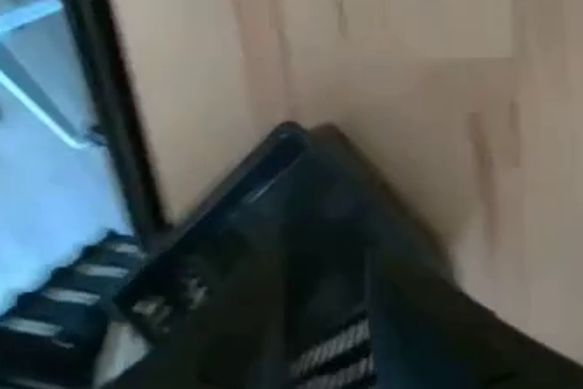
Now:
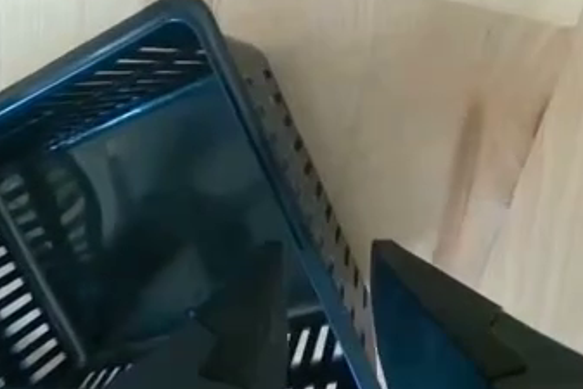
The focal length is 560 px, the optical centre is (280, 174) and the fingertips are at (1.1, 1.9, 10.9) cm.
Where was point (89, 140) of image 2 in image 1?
[245, 213]
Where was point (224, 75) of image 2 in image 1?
[321, 162]
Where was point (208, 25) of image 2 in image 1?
[303, 134]
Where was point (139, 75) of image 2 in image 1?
[268, 169]
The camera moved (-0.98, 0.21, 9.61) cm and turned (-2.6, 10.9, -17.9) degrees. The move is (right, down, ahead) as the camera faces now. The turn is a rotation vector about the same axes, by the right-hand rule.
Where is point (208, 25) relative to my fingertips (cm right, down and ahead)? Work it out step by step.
Same point in image 1: (303, 134)
Lens distortion: small
With the camera's turn undone = (303, 134) rotated by (2.6, -10.9, 17.9) degrees = (213, 101)
Parallax in y = 101 - 25 = 76 px
Pixels from centre = 101 - 174 = -73 px
Depth = (focal length * move down - pixels from centre * move ahead) / parallax = (560 * 0.21 - (-73) * 9.61) / 76 = (117.6 - (-701.53)) / 76 = 819.13 / 76 = 10.8 cm
Right of the camera = (x - centre x) * depth / focal length = (208 - 280) * 10.8 / 560 = -1.4 cm
Down from the camera = (y - centre y) * depth / focal length = (25 - 174) * 10.8 / 560 = -2.9 cm
From the fingertips = (right, down, depth) - fingertips = (-1.4, -2.9, 10.8) - (1.1, 1.9, 10.9) = (-2.5, -4.8, -0.1) cm
Between the fingers? no
